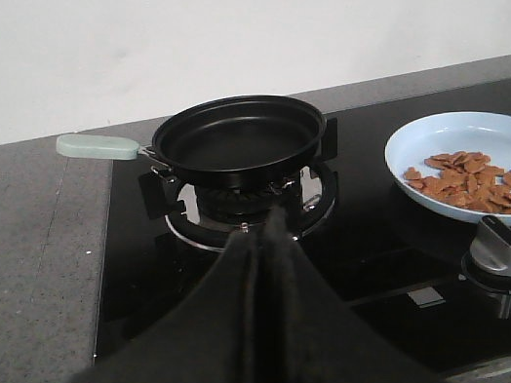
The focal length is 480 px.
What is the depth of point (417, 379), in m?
0.061
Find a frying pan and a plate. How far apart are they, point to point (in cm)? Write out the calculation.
Frying pan: at (239, 142), depth ≈ 49.6 cm
Plate: at (494, 134), depth ≈ 53.7 cm
Offset in the image plane ≈ 28.3 cm
Depth offset = 53.7 - 49.6 = 4.1 cm
Straight-line distance = √(offset in the image plane² + depth offset²) = √(28.3² + 4.1²) = 28.6 cm
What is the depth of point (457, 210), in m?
0.408
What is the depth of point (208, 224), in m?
0.453
